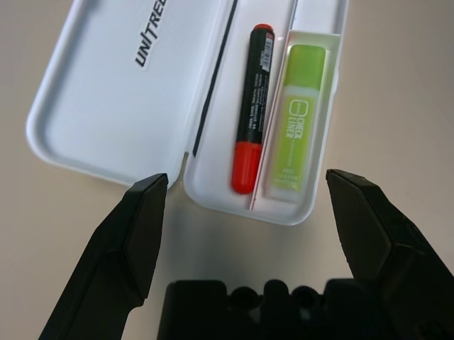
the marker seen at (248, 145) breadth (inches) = 0.6
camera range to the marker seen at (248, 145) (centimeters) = 18.4
